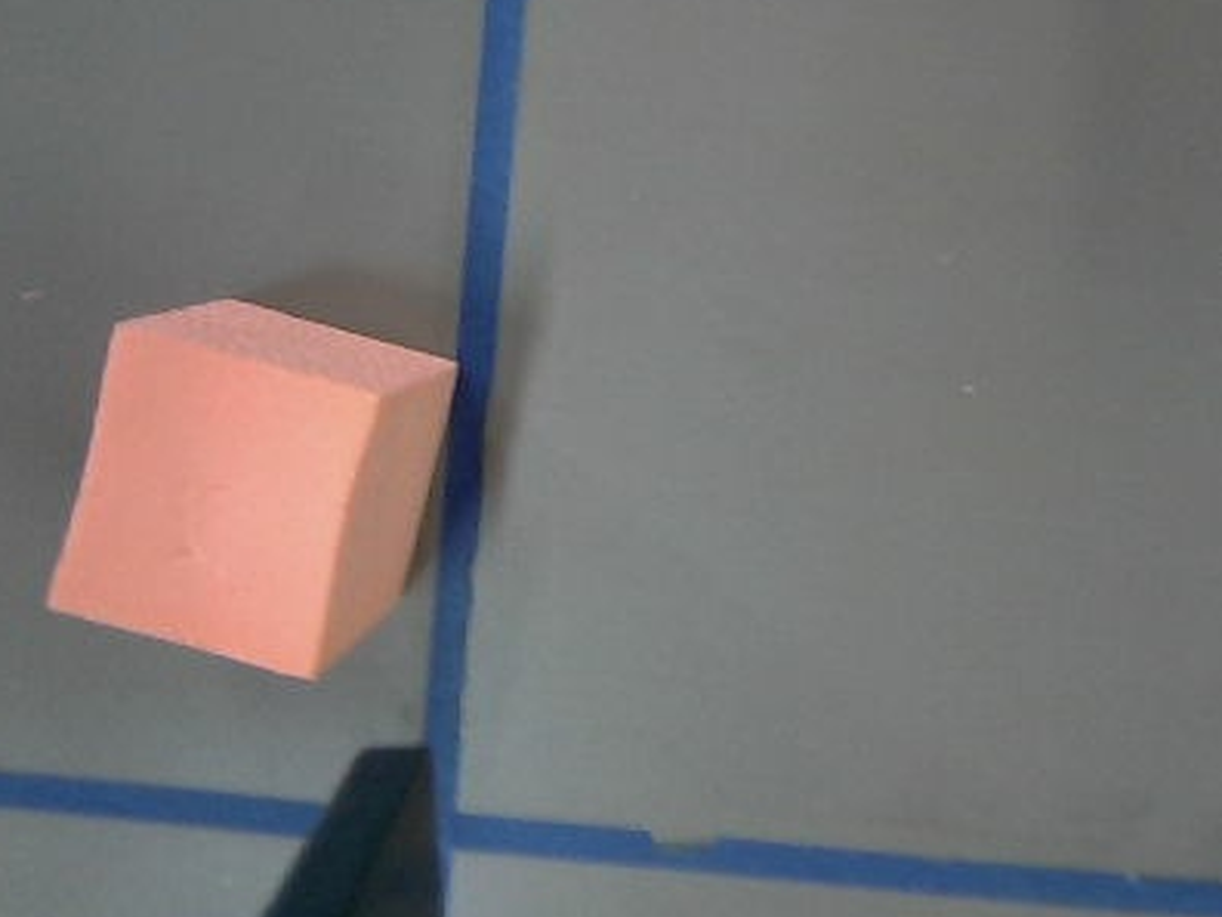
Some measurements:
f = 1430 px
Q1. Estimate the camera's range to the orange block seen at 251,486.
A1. 11.5in

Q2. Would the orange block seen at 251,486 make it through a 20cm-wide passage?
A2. yes

